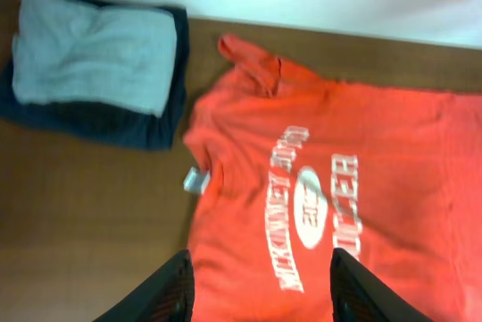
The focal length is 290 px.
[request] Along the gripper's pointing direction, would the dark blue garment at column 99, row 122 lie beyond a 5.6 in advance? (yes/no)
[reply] Yes.
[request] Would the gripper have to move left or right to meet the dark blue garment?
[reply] Left.
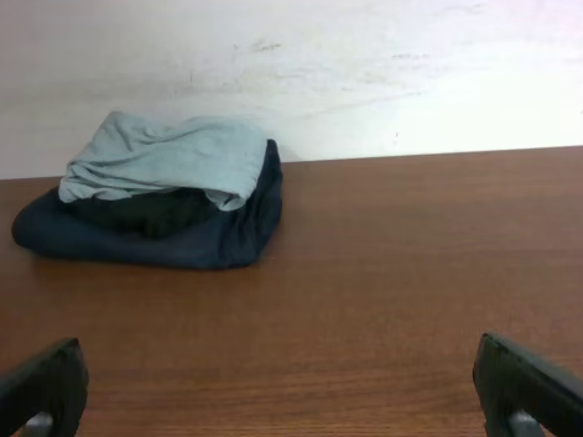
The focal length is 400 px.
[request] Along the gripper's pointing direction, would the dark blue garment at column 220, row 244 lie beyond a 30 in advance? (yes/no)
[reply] No.
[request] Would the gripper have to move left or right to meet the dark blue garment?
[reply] Left.
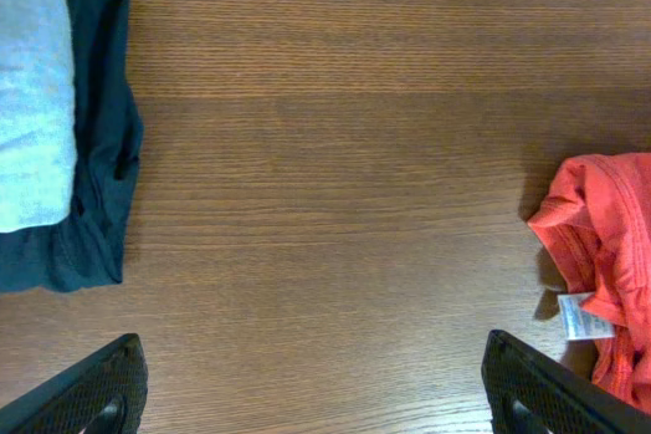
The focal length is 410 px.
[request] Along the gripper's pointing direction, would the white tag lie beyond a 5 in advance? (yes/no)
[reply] Yes.
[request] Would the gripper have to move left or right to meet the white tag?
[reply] Right.
